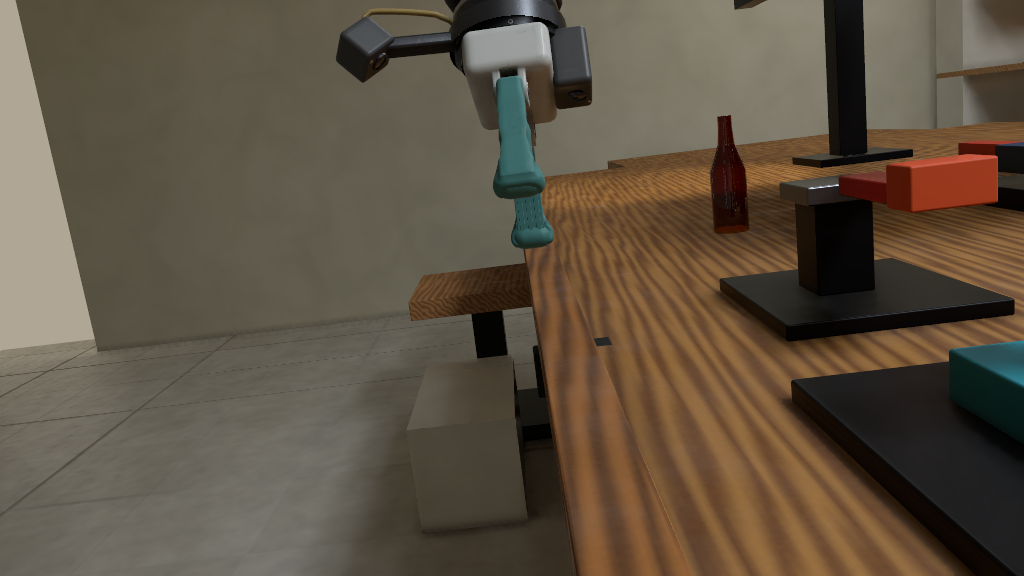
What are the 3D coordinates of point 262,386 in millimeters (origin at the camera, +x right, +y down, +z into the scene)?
(-1091, 431, 3450)

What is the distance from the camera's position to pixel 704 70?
426.1 cm

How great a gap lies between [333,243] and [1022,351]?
4.22 metres

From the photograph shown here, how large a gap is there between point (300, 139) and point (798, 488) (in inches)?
166.58

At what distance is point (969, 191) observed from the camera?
1.688 feet

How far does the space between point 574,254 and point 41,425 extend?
301.8 centimetres

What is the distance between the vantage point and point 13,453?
297.6 cm

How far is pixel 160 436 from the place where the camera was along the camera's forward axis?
2964 millimetres

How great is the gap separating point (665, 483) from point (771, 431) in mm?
88

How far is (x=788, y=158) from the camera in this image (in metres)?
2.38

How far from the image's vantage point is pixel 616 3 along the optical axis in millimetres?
4189

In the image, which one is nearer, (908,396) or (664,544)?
(664,544)

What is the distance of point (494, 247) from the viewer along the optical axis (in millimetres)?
4442

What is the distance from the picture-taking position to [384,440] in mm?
2649

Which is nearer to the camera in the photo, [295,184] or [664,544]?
[664,544]

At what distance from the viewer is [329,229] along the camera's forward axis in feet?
14.48

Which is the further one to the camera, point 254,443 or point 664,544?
point 254,443

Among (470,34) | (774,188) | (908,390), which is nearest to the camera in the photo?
(470,34)

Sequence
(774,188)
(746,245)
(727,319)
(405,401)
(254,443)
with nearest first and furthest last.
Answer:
1. (727,319)
2. (746,245)
3. (774,188)
4. (254,443)
5. (405,401)

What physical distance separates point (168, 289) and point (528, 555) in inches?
132.30

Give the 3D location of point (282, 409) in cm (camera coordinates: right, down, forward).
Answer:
(-90.3, 47.8, 310.4)

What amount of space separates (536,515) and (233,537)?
81.1 centimetres

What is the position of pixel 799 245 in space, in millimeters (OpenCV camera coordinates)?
(264, -39, 726)
